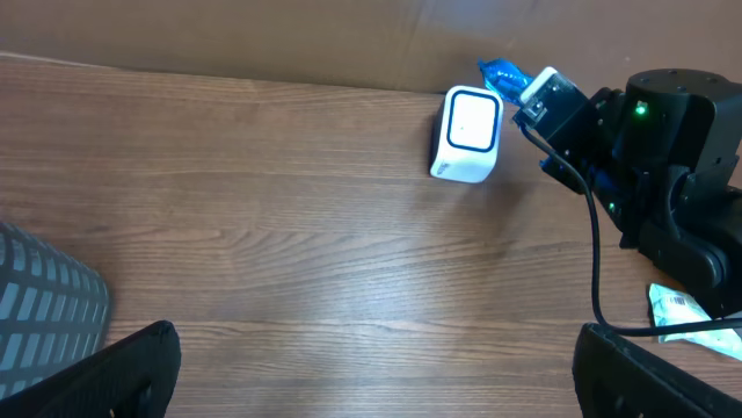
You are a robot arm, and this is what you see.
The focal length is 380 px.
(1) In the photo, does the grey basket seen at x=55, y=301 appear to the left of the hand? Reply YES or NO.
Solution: YES
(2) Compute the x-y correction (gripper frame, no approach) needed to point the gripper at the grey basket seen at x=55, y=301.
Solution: 28.5 cm left and 14.7 cm down
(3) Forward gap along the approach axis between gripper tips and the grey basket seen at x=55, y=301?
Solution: About 19.1 cm
